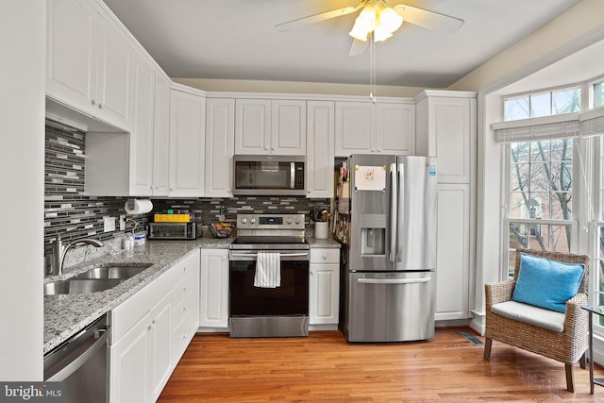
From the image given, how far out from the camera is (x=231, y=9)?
2.24 meters

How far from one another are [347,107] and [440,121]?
35.9 inches

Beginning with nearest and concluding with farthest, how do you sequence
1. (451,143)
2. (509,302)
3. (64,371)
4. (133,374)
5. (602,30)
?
(64,371) < (133,374) < (602,30) < (509,302) < (451,143)

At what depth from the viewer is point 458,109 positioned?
3.18 metres

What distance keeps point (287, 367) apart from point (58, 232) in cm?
179

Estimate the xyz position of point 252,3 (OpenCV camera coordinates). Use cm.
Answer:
(-33, -131, 216)

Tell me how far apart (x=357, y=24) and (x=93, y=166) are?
1926mm

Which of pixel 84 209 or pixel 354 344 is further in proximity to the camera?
pixel 354 344

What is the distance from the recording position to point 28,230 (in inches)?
26.5

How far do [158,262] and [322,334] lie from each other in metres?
1.69

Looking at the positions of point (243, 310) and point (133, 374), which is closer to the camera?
point (133, 374)

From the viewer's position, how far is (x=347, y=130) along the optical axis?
336 cm

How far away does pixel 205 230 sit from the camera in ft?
11.6

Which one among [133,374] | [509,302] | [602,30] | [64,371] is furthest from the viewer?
[509,302]

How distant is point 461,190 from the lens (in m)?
3.18

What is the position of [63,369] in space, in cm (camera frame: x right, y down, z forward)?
(-78, 55, 106)

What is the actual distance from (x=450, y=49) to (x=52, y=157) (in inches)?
120

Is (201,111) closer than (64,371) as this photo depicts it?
No

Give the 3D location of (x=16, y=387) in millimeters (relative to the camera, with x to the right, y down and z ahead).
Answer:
(-571, 372, 652)

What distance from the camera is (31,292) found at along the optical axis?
2.23ft

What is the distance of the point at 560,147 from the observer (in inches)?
109

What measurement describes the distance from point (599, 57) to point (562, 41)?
0.87 ft

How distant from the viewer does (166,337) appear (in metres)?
2.03
